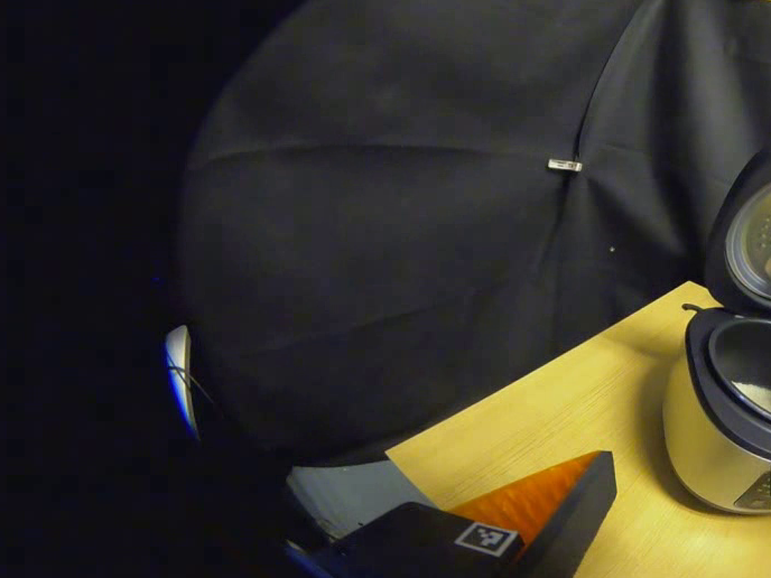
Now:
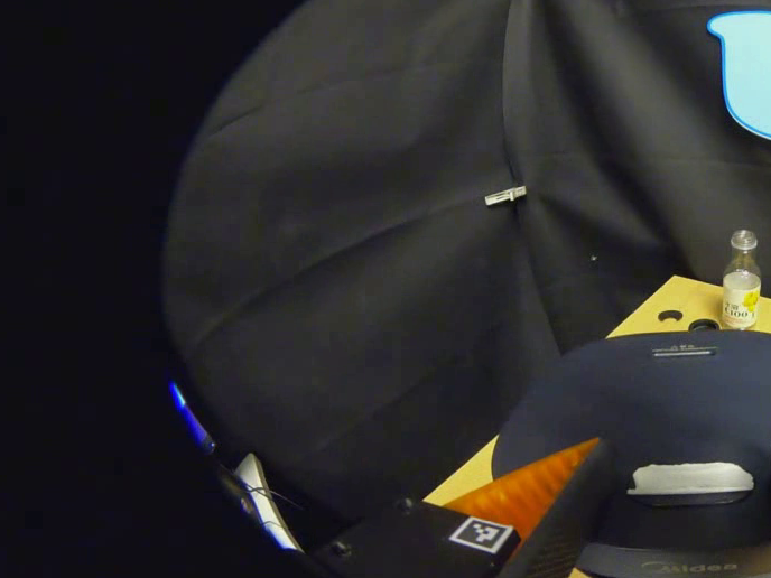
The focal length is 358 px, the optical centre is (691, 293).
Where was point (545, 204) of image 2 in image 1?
[590, 187]
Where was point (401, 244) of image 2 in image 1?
[462, 168]
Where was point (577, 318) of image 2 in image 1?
[574, 301]
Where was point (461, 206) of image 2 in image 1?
[525, 158]
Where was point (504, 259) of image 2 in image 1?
[535, 222]
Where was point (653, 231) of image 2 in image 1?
[681, 239]
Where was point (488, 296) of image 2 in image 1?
[506, 250]
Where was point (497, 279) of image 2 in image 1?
[521, 238]
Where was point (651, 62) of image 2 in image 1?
[739, 104]
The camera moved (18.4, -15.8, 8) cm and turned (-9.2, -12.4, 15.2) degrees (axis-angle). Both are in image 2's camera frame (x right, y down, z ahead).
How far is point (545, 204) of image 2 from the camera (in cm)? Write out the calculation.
Match in image 1: (590, 187)
Lens distortion: too large to triangulate
Estimated depth ≈ 77.9 cm
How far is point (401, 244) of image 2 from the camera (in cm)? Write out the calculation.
Match in image 1: (462, 168)
Lens distortion: too large to triangulate
Estimated depth ≈ 55.2 cm
